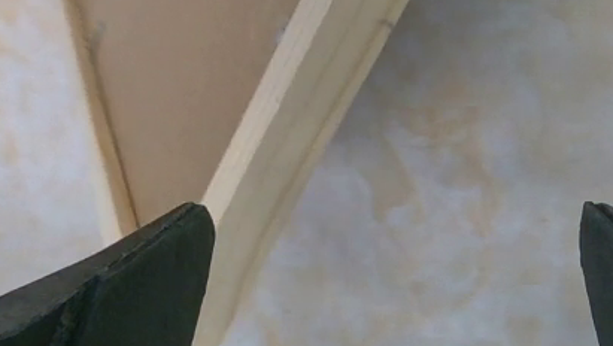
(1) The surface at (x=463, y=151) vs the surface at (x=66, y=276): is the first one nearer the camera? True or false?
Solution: false
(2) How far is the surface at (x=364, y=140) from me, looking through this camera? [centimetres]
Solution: 33.0 cm
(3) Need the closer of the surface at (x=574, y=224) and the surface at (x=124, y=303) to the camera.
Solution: the surface at (x=124, y=303)
